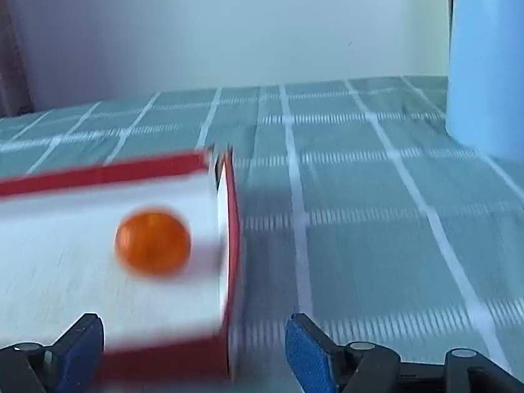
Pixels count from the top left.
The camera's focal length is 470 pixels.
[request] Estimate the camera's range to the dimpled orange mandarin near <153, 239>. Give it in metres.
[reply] Its depth is about 0.262 metres.
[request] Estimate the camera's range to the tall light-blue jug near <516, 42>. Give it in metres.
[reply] Its depth is about 0.310 metres.
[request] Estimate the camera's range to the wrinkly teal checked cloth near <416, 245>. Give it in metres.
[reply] Its depth is about 0.267 metres.
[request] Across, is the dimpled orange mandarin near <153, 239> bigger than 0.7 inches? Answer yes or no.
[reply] yes
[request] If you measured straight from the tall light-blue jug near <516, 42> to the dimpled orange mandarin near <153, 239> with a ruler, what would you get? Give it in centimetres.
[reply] 34.2 centimetres or so.
